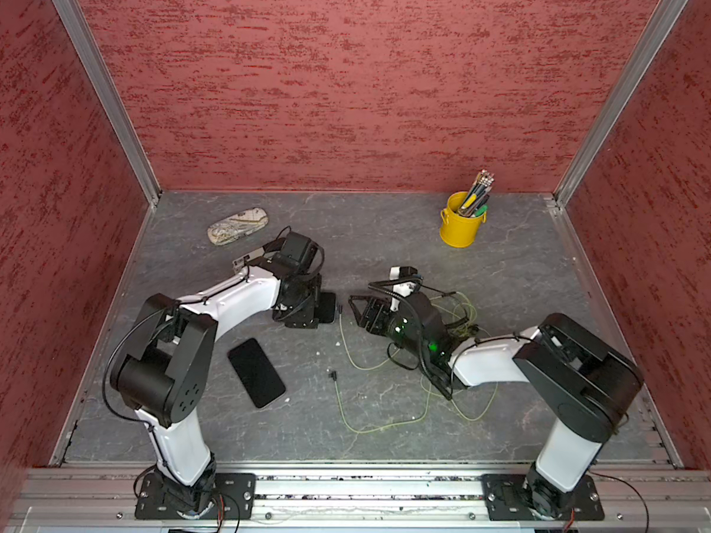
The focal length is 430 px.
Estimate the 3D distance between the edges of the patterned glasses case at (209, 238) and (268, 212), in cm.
16.5
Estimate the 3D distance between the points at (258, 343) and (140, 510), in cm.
35.3
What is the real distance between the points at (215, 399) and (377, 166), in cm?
71.9
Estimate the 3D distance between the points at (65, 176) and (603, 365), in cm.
99.0
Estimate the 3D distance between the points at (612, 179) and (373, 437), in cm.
85.0
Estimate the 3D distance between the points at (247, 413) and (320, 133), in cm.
68.3
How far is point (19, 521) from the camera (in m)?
0.73
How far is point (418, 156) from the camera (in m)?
1.16
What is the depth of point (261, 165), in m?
1.19
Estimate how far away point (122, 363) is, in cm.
49.7
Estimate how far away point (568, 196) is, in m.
1.25
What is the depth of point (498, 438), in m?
0.83
